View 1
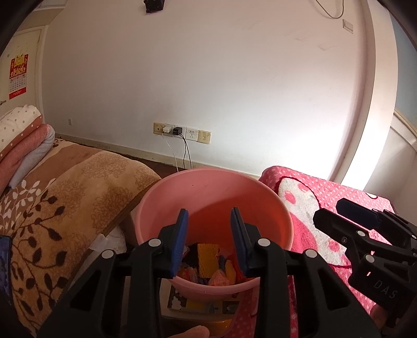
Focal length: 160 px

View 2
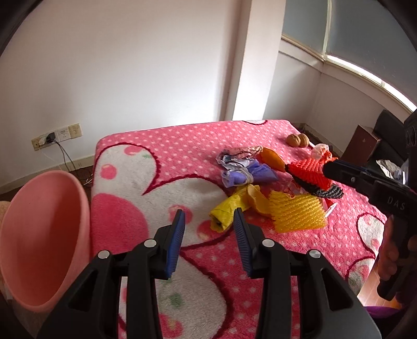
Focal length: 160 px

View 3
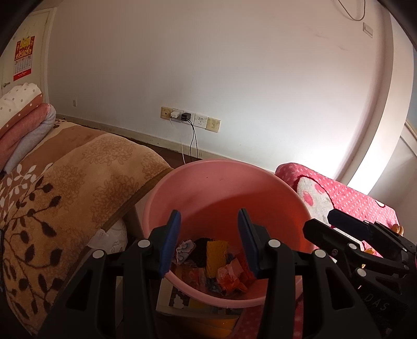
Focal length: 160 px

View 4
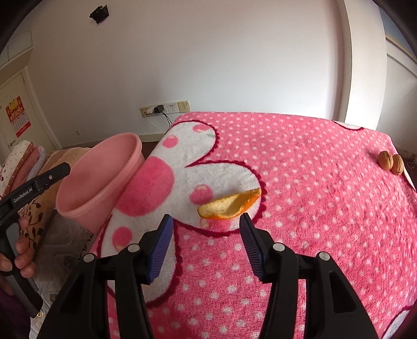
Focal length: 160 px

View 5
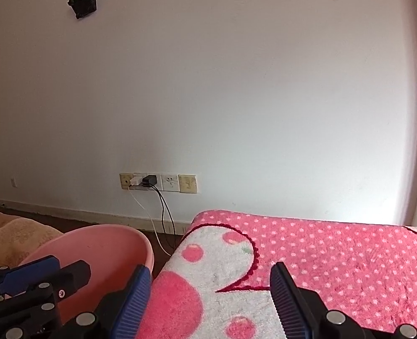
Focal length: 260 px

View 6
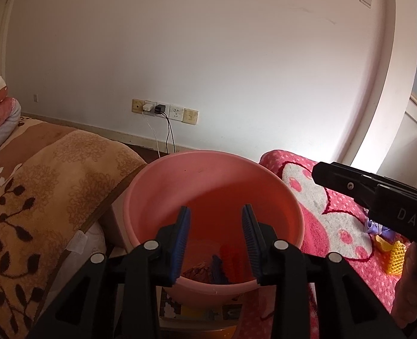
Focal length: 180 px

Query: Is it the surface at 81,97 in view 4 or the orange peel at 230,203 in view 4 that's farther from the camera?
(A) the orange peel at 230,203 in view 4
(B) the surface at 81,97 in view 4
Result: B
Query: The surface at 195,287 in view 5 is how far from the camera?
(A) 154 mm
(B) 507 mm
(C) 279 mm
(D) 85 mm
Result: C
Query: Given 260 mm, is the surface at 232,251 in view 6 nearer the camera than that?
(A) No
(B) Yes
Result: A
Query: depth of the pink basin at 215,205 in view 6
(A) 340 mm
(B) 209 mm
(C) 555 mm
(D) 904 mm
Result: A
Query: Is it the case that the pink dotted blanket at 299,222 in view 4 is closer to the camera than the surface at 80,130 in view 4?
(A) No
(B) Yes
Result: B
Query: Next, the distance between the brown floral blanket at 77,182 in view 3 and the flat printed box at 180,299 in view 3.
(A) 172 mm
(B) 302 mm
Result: B
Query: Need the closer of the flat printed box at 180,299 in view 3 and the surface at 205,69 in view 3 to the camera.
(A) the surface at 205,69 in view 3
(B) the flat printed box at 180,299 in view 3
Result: B
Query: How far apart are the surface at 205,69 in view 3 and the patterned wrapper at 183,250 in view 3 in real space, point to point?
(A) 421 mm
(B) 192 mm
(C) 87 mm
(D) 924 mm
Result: D
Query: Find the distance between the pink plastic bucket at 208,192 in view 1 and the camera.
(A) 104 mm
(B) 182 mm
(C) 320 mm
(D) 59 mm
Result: C
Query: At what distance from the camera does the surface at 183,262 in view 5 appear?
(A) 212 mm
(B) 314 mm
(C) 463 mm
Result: B
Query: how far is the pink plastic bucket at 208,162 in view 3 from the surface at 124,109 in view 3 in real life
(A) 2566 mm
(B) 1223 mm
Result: B
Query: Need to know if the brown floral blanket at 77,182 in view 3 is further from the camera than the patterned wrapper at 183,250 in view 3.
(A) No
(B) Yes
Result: A
